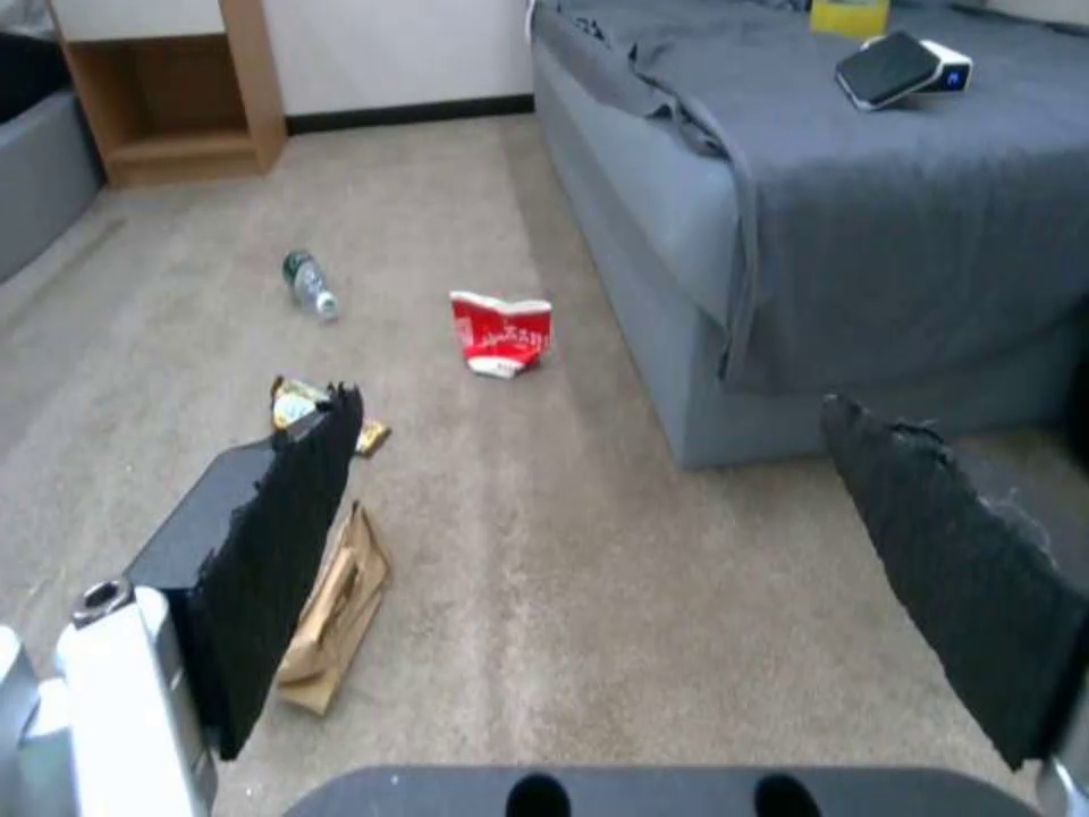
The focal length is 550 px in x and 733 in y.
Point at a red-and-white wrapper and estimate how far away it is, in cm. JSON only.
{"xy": [505, 336], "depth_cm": 85.1}
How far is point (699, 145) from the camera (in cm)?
56.8
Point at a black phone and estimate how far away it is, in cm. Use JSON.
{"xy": [897, 66], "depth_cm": 62.6}
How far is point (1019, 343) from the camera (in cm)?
60.3
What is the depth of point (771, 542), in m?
0.622
